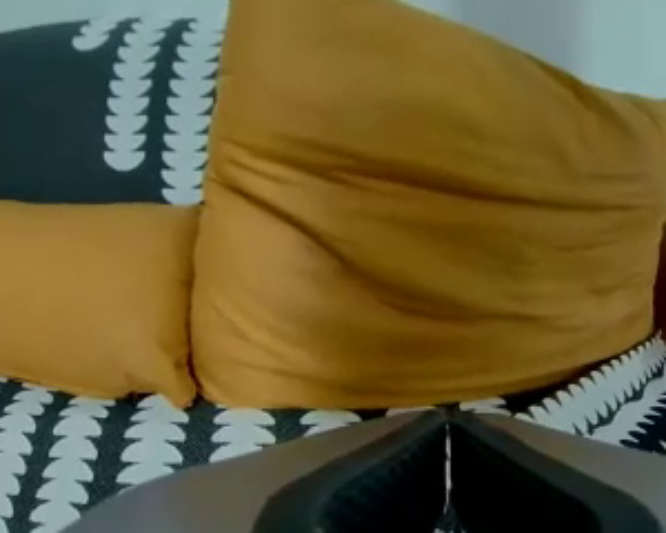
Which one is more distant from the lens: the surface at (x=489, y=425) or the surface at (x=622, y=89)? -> surface at (x=622, y=89)
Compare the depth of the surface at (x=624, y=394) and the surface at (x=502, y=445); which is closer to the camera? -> surface at (x=502, y=445)
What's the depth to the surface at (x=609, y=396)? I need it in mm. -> 245
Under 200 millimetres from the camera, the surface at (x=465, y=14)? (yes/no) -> no
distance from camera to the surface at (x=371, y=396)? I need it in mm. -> 262
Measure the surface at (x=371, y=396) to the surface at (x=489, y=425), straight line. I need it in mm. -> 181
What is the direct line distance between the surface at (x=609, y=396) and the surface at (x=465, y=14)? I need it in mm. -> 518
